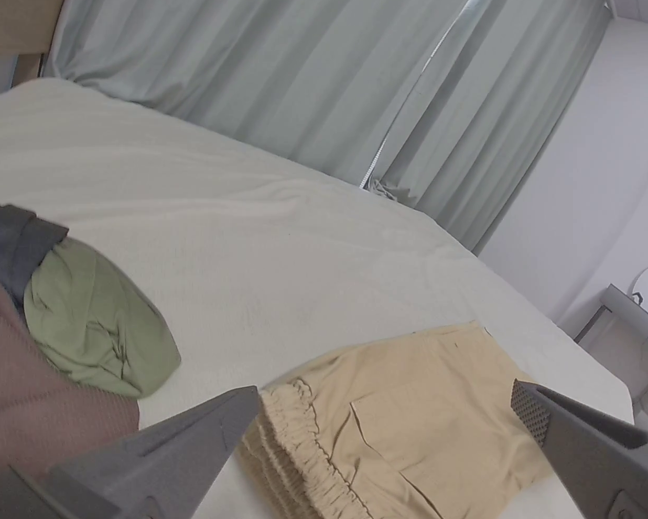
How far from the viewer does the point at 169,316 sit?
24.1 centimetres

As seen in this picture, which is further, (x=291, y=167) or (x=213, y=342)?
(x=291, y=167)

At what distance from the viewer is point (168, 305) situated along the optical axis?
25.0cm

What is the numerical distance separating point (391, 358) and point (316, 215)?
1.465ft

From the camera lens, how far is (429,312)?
1.557 feet

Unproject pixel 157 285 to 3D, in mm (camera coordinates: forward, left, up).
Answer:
(262, 171, -27)

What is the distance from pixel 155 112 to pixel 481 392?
3.845 feet

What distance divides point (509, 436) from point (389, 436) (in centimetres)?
17.6

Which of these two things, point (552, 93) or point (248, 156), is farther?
point (552, 93)

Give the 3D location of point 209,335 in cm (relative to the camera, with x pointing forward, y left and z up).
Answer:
(24.6, 10.7, -7.0)

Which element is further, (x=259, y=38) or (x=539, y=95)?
(x=539, y=95)

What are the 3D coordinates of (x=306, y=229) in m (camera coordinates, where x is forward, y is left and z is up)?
(0.556, 0.035, 0.062)

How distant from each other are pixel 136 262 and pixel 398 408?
0.30 metres

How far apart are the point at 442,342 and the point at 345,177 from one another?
3.565 feet

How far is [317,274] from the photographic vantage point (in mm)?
423

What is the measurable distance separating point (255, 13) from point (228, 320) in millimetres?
1087

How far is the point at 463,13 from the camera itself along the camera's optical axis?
2.969 feet

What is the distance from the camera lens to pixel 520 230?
1762 millimetres

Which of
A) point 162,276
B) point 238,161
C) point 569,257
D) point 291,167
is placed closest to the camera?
point 162,276

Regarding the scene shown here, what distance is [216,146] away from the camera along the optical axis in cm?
78.7

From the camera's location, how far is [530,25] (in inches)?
38.18

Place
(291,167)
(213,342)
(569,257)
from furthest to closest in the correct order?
(569,257) → (291,167) → (213,342)

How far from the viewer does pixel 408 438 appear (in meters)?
0.20
